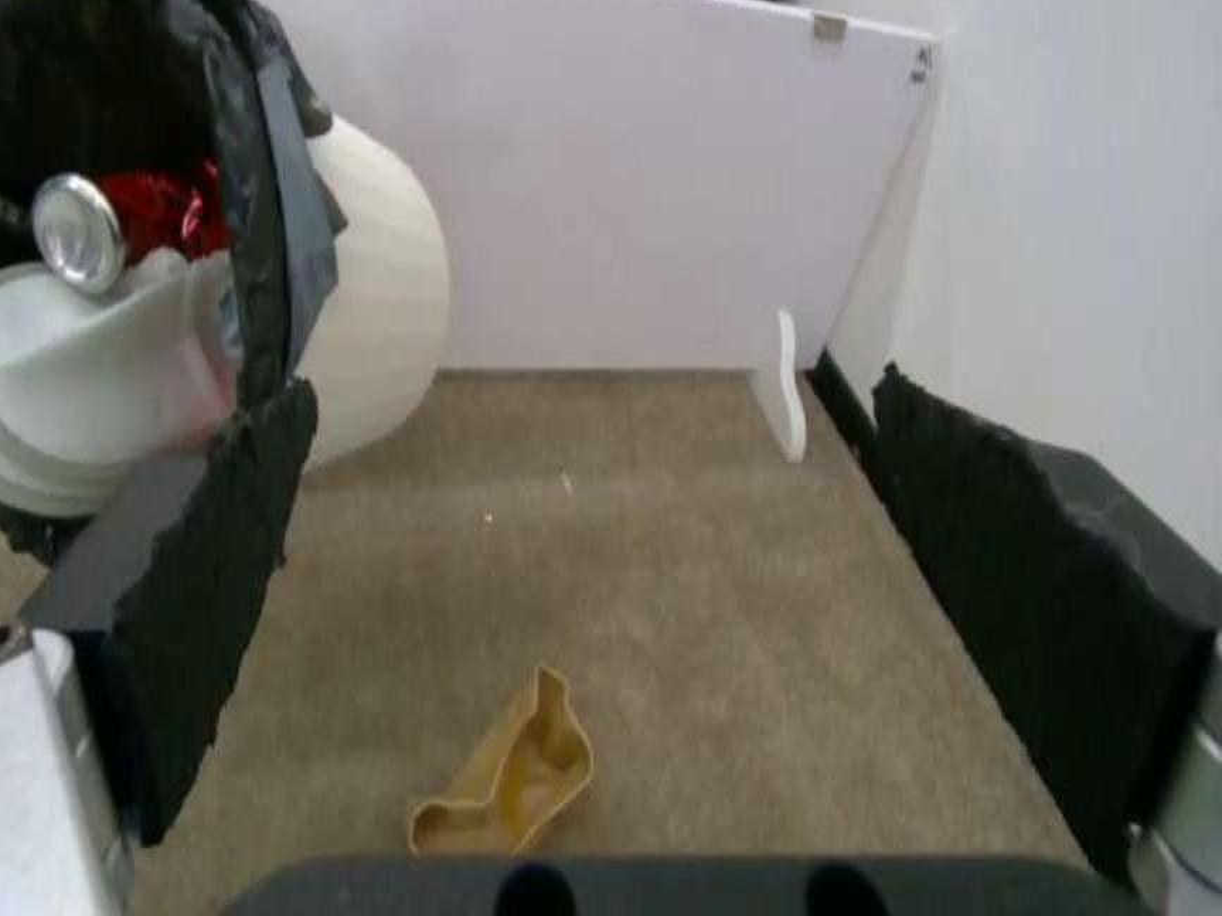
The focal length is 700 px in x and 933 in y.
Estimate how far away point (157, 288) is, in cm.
42.2
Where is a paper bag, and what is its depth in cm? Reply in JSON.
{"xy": [507, 773], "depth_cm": 59.2}
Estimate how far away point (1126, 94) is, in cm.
62.5
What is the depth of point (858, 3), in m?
0.97
